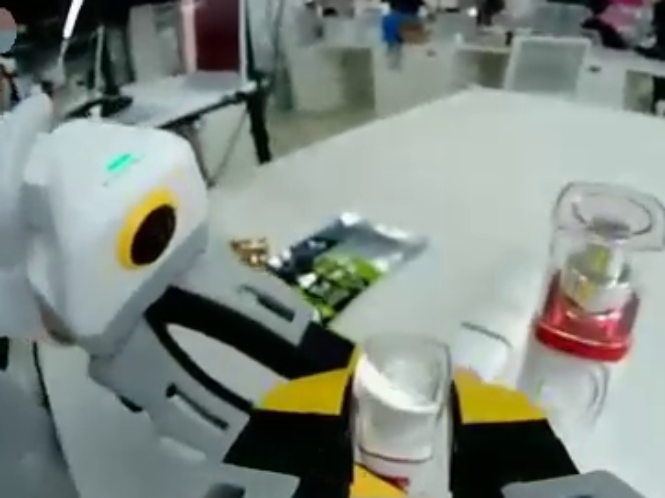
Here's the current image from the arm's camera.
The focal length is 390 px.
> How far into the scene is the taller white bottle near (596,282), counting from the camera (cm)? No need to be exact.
10 cm
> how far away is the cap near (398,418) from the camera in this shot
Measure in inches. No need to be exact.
4 in
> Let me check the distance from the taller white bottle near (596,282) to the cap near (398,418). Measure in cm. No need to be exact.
7 cm
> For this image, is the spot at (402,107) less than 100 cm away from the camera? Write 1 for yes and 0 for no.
0
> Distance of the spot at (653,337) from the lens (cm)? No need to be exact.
22 cm
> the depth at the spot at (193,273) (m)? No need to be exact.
0.16 m
